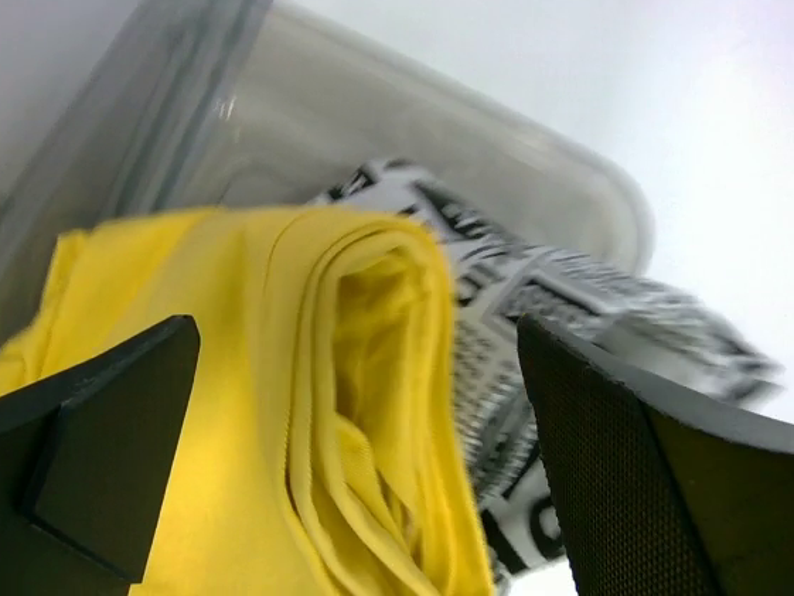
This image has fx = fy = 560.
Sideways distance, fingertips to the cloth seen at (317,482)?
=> Left 0.4in
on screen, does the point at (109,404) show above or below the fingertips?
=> Below
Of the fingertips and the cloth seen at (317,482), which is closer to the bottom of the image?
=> The cloth seen at (317,482)
